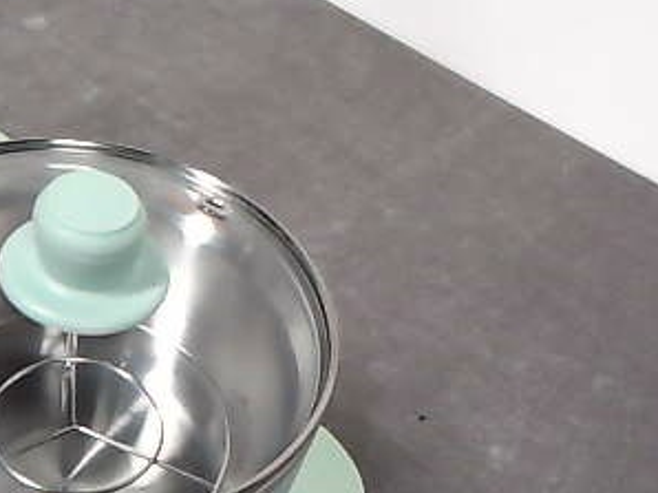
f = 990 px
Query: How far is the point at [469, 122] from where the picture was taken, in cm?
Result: 68.8cm
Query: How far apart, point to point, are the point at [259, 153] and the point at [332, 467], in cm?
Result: 27.0cm
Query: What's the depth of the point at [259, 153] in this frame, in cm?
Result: 61.0cm
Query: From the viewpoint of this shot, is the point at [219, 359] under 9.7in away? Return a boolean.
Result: false
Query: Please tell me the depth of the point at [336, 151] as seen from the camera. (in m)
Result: 0.630m
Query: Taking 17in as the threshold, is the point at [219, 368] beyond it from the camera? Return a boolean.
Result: false
